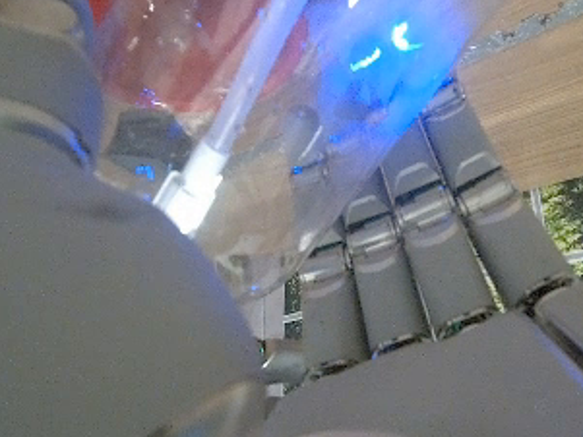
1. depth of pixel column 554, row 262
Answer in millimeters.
I'd say 78 millimeters.
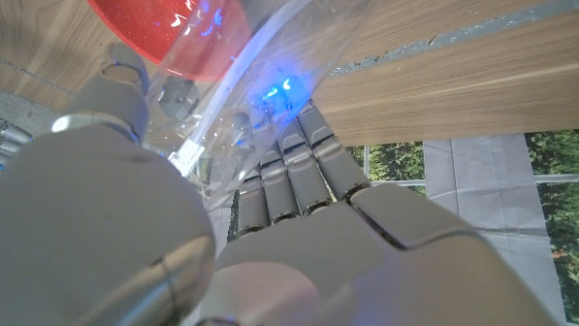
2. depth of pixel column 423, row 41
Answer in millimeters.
I'd say 270 millimeters.
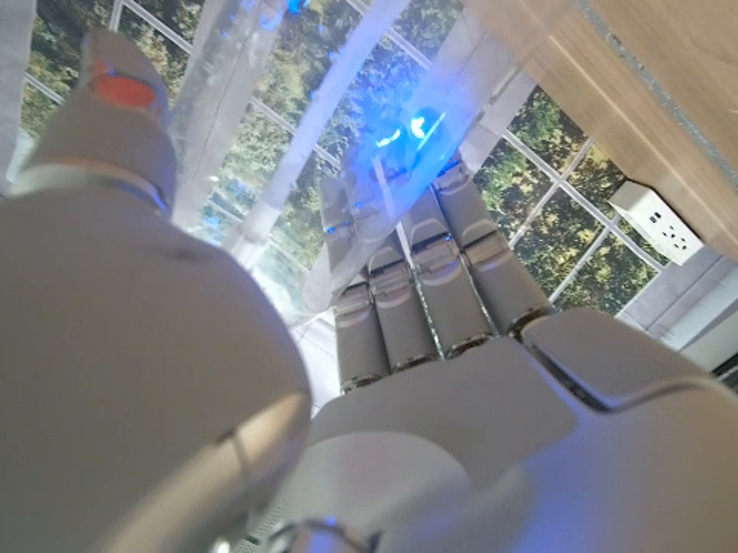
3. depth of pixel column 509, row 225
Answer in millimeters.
I'd say 604 millimeters.
